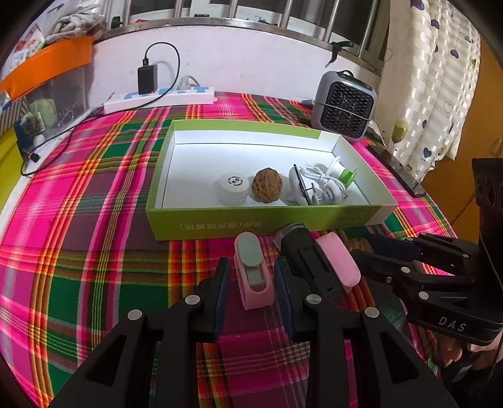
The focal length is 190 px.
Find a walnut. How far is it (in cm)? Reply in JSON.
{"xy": [266, 190], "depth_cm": 16.1}
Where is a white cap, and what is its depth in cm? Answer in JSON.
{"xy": [233, 189], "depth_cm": 15.7}
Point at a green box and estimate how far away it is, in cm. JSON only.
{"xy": [258, 219], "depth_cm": 13.5}
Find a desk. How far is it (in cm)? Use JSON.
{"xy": [94, 251], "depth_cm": 11.5}
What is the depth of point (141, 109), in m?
0.31
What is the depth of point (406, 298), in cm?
7.7
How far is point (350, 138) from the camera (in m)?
0.32
